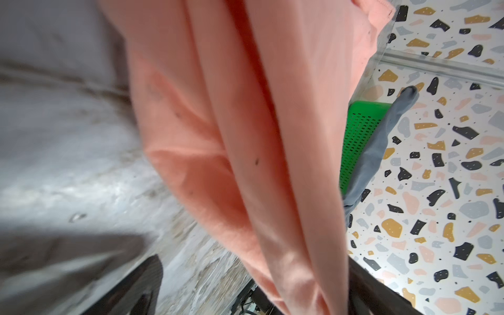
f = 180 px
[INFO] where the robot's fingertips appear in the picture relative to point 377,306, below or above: above
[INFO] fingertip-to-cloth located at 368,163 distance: 43.0 cm
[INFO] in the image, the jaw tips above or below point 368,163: below
